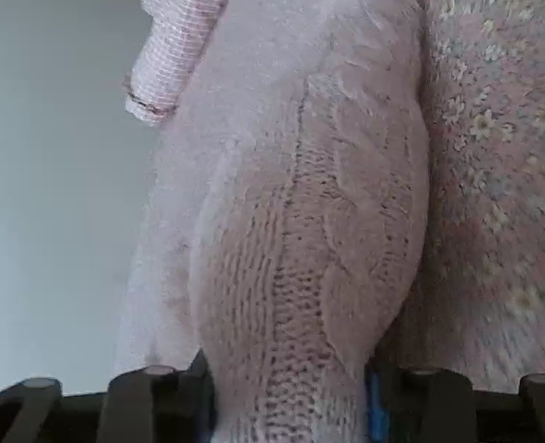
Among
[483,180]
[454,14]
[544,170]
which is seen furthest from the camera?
[454,14]

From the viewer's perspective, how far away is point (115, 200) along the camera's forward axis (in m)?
2.249

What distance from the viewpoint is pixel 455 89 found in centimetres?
19.5

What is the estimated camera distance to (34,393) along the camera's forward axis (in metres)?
0.085

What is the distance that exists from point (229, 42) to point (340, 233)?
0.638 meters

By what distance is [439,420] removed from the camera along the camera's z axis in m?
0.079

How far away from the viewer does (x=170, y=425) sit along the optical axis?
9.5 cm

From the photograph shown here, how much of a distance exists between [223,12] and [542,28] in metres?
0.807

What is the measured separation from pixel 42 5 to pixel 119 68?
0.601m

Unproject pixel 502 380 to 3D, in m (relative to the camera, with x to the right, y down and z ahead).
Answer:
(0.063, 0.044, 0.136)

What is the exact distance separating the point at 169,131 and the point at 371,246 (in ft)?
3.244

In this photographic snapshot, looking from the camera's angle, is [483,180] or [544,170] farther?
[483,180]

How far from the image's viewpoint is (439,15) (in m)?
0.220

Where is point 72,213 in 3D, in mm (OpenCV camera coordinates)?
(-818, -34, 2137)

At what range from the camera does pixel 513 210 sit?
0.151 m

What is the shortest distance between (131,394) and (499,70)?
155mm

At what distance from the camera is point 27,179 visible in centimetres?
210.9

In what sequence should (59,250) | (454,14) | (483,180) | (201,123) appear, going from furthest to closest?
(59,250)
(201,123)
(454,14)
(483,180)

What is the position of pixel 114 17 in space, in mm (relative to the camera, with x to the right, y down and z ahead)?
(-852, -1090, 2709)

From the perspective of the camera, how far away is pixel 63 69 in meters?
2.425

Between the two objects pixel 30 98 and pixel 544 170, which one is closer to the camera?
pixel 544 170

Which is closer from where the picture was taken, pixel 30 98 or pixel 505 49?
pixel 505 49

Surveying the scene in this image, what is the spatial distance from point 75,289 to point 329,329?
2.035m
